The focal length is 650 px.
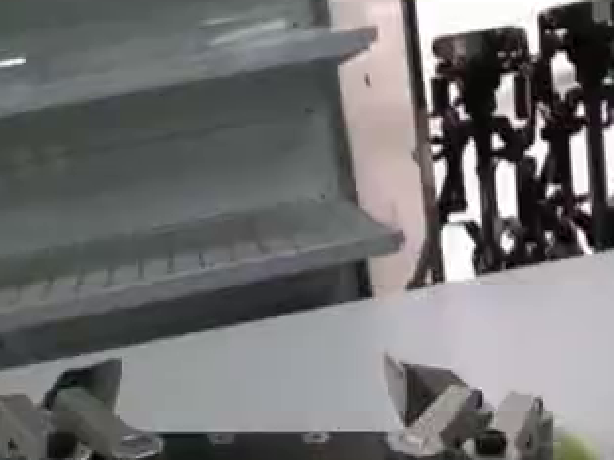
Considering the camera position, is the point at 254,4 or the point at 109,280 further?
the point at 254,4

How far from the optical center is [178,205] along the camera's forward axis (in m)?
1.459

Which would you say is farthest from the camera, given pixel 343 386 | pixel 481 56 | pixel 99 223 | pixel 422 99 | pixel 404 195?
pixel 404 195

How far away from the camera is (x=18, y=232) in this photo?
4.536 ft

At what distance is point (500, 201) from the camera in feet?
4.747

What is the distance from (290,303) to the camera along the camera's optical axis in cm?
151.7

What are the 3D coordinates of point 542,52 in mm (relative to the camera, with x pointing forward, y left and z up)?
(1348, -457, 353)

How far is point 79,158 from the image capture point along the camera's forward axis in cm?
138.6

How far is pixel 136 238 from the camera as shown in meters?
1.408

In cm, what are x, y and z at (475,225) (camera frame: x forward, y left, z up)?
(145.8, -35.3, 1.1)

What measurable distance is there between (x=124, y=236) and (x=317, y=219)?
0.437m

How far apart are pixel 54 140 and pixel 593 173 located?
1.139 metres

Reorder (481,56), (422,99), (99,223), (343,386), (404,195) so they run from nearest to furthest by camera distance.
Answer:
(343,386) < (422,99) < (481,56) < (99,223) < (404,195)

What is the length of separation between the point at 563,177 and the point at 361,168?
1.370 ft

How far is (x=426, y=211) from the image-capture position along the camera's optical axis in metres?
1.106

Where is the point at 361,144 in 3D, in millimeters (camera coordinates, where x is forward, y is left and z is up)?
(1516, -117, 196)

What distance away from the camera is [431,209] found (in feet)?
3.615

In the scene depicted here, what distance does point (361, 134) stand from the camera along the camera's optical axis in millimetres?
1515

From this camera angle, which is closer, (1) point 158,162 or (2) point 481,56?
(2) point 481,56

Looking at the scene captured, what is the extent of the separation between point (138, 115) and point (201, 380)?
94.6cm

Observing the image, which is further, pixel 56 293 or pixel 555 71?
pixel 555 71

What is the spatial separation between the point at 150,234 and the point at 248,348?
851 millimetres

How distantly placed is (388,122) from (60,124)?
74.3 centimetres
